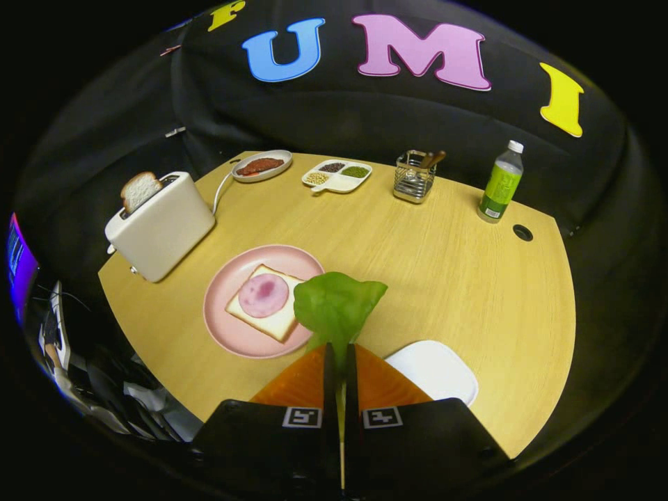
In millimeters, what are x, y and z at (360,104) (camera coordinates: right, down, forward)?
(70, -496, 540)

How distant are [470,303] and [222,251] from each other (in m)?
0.461

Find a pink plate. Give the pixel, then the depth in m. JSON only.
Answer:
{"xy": [225, 335], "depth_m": 0.284}

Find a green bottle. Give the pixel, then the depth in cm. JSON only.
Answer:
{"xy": [501, 184], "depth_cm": 34.1}

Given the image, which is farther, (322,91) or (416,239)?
(322,91)

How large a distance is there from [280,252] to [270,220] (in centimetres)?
13.1

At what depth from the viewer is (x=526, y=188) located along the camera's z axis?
1.626ft

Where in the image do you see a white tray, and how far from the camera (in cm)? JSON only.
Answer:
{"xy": [438, 370], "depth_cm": 22.7}

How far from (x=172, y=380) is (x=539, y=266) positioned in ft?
2.329

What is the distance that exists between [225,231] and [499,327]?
0.563m

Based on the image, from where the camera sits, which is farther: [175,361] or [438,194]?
[438,194]

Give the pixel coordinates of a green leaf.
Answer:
(336, 305)

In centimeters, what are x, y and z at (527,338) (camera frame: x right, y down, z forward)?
(29.7, 15.2, 22.8)

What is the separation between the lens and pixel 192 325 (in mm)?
311

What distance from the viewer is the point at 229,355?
272 millimetres

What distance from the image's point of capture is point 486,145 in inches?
18.33

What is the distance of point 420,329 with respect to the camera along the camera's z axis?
0.905ft

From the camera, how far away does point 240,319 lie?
30.0cm

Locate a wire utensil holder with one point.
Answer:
[416, 176]

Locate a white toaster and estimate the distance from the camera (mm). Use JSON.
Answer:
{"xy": [162, 229], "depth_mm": 353}

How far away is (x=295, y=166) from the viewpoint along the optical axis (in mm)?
669

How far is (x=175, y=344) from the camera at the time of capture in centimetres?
28.4
